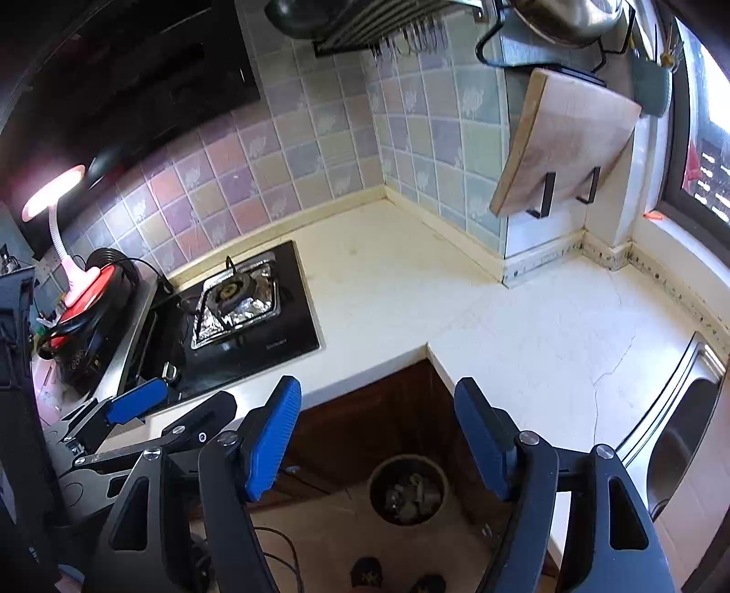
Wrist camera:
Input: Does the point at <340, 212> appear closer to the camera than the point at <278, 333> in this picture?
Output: no
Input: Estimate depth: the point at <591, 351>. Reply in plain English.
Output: The estimated depth of the point at <591, 351> from the camera is 15.0 inches.
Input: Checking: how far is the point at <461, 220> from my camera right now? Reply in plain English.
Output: The distance from the camera to the point at <461, 220> is 23.6 inches.
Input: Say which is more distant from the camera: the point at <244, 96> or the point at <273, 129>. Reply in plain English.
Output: Comparing the point at <273, 129> and the point at <244, 96>, the more distant object is the point at <273, 129>.
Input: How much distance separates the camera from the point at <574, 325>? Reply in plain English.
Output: The camera sees the point at <574, 325> at a depth of 16.6 inches.
